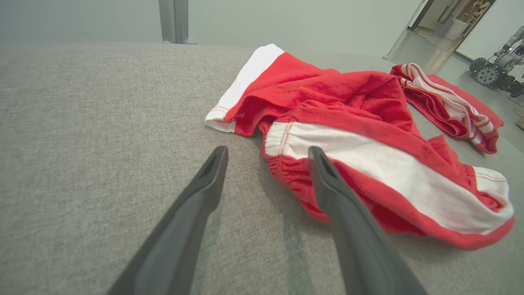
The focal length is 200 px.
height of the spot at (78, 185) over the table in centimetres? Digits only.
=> 0.0
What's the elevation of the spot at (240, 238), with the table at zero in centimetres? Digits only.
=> 0.0
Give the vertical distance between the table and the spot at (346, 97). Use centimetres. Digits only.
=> 5.3
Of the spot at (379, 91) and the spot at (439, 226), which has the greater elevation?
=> spot at (379, 91)
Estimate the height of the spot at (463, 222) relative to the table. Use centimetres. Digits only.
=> 3.2
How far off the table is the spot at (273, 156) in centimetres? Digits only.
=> 3.1
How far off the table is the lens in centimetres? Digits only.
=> 12.0
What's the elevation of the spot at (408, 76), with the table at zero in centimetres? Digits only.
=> 1.7
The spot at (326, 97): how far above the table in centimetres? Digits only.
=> 5.2
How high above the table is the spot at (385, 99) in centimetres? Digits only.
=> 5.8
